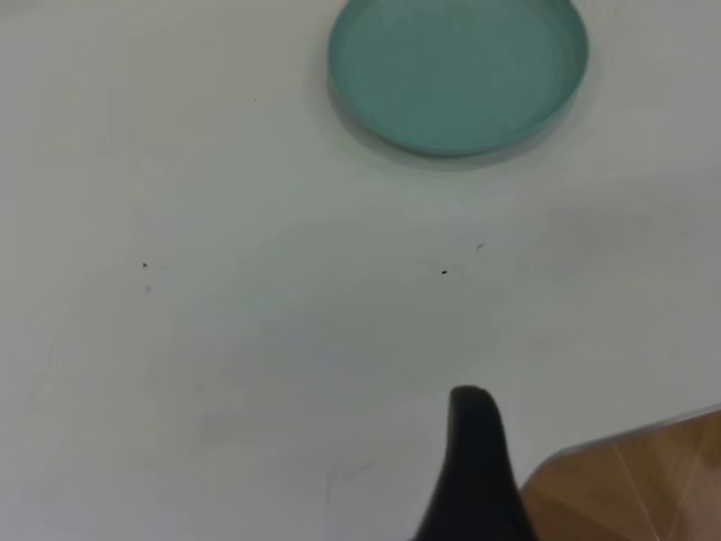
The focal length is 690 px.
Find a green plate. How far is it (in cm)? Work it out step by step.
Location: (457, 69)
Endpoints: (329, 78), (581, 78)
Apparent span = 581 - 329 = 252 px
Physical span ≈ 18.8 cm
Depth = focal length * physical span / apparent span = 690 * 18.8 / 252 = 51.5 cm
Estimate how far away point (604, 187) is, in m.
0.490
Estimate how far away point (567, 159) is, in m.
0.503
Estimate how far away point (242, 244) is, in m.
0.491
